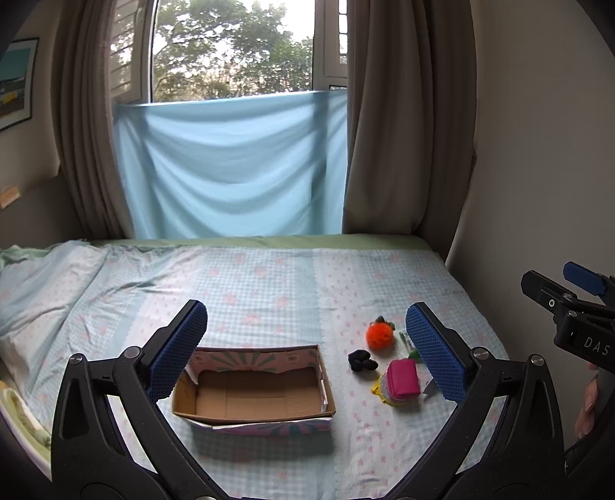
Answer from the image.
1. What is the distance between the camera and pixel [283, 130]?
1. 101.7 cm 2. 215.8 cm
1
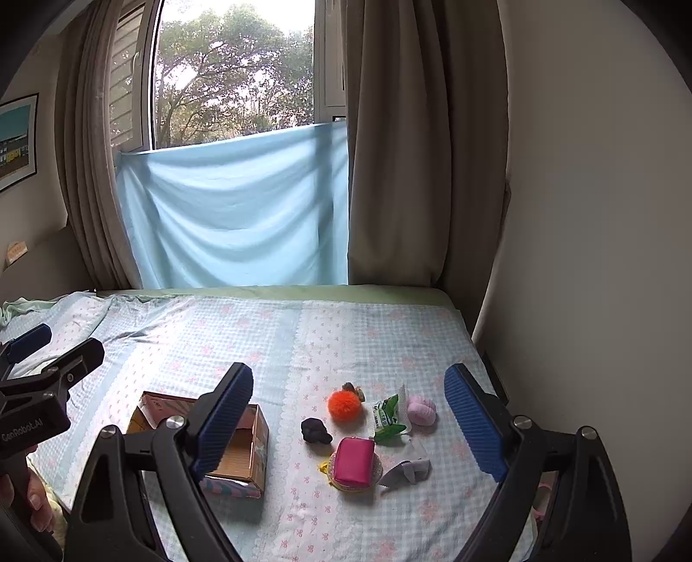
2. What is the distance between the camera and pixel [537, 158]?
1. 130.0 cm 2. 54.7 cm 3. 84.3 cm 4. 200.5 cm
2
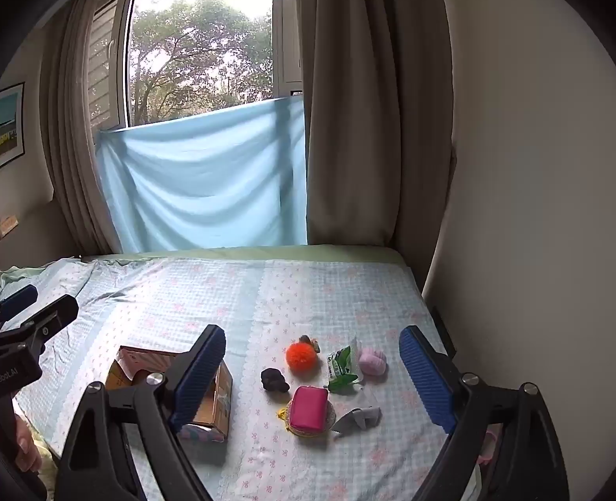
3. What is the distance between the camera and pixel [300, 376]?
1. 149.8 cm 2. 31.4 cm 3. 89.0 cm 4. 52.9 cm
4
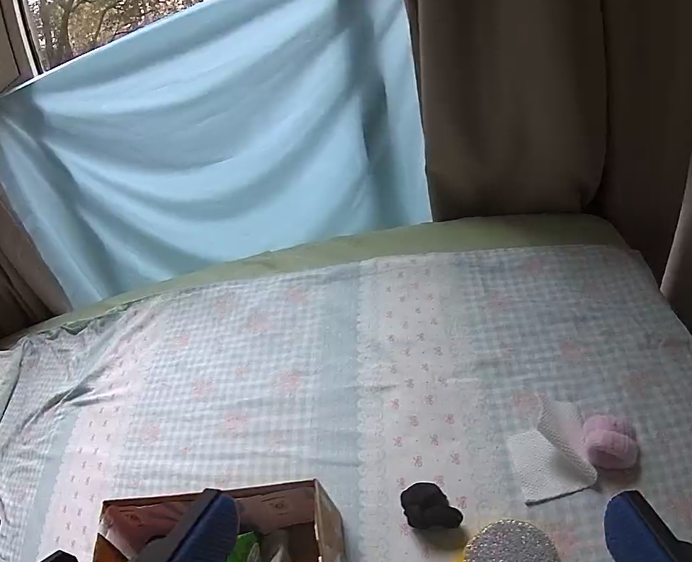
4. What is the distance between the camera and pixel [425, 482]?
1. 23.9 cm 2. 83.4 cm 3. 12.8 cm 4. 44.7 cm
4
